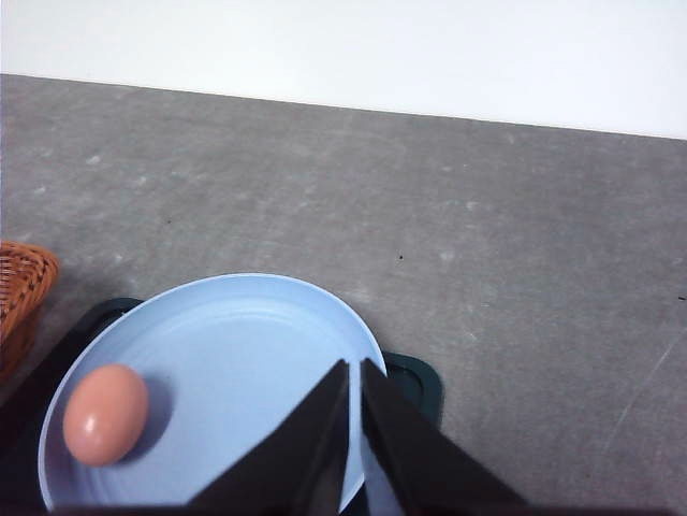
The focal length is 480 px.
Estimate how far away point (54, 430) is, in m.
0.274
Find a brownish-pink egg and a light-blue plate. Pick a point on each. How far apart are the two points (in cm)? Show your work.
Brownish-pink egg: at (105, 413), depth ~ 26.5 cm
Light-blue plate: at (228, 349), depth ~ 33.6 cm
Gap in the image plane ~ 5.2 cm
Depth gap = 33.6 - 26.5 = 7.1 cm
Total distance = sqrt(gap in the image plane**2 + depth gap**2) = sqrt(5.2**2 + 7.1**2) = 8.8 cm
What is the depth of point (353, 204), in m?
0.486
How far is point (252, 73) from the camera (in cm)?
66.1
